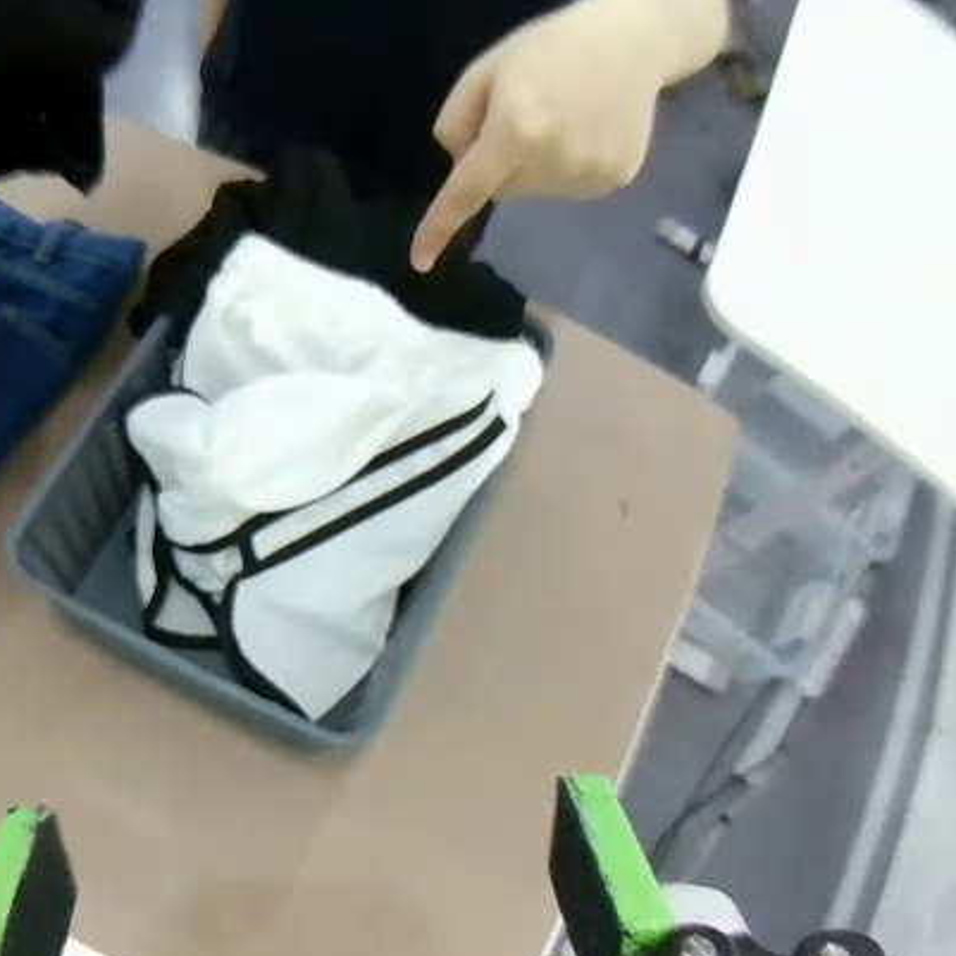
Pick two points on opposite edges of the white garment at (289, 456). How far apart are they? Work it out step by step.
Real size ≈ 17.5 cm
Edges: (179, 388), (436, 548)
Apparent size = √((436 - 179)² + (548 - 388)²) = 303 px
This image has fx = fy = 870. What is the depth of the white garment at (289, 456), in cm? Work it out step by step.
Depth = focal length · real size / apparent size = 870 · 17.5 / 303 = 50.2 cm
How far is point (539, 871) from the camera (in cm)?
55.0
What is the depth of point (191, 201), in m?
0.677
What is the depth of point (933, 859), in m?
1.350
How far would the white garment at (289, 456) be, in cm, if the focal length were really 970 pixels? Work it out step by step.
Depth = focal length · real size / apparent size = 970 · 17.5 / 303 = 56.0 cm
